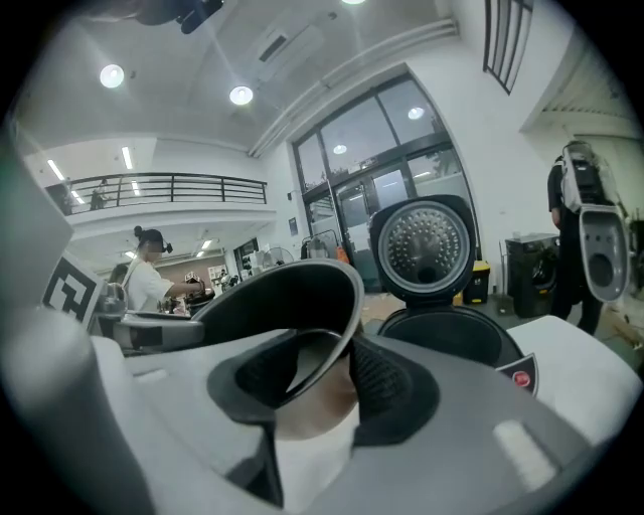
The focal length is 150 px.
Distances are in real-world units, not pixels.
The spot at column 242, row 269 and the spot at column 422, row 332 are 7.29 m apart.
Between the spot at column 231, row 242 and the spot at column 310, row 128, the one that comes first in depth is the spot at column 310, row 128.
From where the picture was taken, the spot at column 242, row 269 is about 6.43 m away.
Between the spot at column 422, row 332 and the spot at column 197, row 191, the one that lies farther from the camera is the spot at column 197, row 191.
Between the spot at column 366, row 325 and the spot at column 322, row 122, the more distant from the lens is the spot at column 322, row 122.
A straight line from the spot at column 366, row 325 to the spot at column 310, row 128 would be 4.60 m long.
